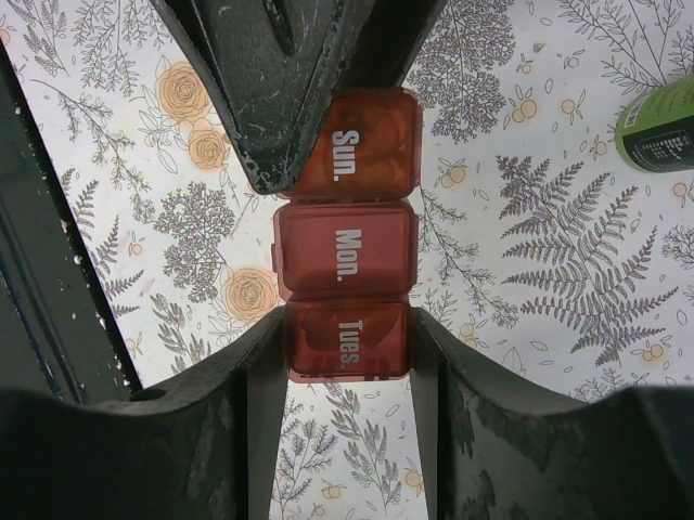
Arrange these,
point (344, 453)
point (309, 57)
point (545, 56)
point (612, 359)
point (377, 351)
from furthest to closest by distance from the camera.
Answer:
point (344, 453), point (612, 359), point (545, 56), point (377, 351), point (309, 57)

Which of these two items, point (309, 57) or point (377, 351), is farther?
point (377, 351)

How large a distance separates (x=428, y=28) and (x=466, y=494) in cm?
11.7

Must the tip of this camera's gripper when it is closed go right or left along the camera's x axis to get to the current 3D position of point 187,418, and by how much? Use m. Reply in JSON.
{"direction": "left", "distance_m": 0.021}

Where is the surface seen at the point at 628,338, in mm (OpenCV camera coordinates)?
(185, 50, 281)

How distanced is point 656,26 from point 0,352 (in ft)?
1.676

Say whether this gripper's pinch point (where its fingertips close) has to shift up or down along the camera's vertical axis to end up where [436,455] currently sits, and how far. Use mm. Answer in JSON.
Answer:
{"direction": "down", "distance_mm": 25}

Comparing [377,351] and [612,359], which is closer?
[377,351]

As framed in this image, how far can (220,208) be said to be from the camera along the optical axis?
298mm

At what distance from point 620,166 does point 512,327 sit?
0.124 meters

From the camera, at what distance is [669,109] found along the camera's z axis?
21.3cm

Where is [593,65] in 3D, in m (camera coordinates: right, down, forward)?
(0.151, -0.124, 0.261)

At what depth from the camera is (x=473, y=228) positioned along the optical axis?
0.926ft

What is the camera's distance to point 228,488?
7.6 centimetres

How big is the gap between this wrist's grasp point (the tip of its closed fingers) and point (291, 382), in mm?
180

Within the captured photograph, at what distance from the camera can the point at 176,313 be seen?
1.024ft

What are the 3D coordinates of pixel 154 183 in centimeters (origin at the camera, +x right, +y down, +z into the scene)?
(-14.0, -5.8, 30.1)

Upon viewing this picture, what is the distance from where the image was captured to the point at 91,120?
299mm

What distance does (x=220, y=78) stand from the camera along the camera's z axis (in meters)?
0.094

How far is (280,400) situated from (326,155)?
0.071m

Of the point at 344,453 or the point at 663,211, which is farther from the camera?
the point at 344,453

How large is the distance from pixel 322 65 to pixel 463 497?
0.086 metres

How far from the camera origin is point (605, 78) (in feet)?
0.859

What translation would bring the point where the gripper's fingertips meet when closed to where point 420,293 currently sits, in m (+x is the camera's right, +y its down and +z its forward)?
(0.049, 0.000, 0.142)

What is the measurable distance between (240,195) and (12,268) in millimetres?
188

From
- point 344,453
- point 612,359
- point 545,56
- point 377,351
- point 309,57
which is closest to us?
point 309,57

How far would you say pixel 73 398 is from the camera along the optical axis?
0.330m
